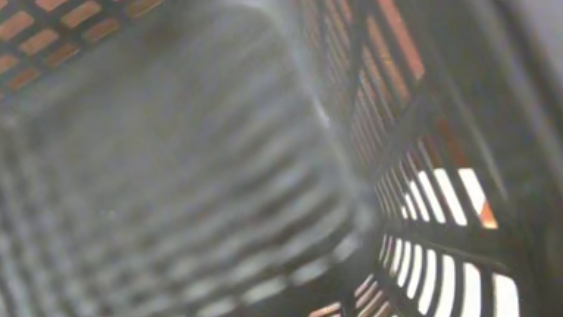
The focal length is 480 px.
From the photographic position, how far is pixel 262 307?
317 millimetres

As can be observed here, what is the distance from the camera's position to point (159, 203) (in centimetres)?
33.9

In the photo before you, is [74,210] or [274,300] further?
[74,210]

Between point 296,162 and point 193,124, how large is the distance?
7.9 centimetres

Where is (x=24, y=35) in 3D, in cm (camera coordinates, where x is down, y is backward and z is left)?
(-8.7, -32.4, 18.1)

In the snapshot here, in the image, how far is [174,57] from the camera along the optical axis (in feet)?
1.135

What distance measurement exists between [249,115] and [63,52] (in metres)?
0.149

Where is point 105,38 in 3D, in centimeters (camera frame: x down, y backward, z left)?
(-9.0, -35.4, 13.3)

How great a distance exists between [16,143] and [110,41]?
11.4 centimetres

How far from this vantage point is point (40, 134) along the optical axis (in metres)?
0.362

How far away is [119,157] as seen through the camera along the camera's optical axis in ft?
1.139

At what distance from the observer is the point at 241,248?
327 millimetres

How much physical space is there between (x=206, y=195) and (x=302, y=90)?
0.098m

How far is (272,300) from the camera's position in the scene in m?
0.317

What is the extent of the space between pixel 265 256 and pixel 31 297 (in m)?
0.192

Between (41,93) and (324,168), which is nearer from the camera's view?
(324,168)

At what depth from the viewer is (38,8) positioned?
309mm

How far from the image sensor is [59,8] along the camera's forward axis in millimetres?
316

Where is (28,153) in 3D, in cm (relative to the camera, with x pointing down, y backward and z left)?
(-0.5, -36.3, 20.3)

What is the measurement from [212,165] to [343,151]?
90 mm
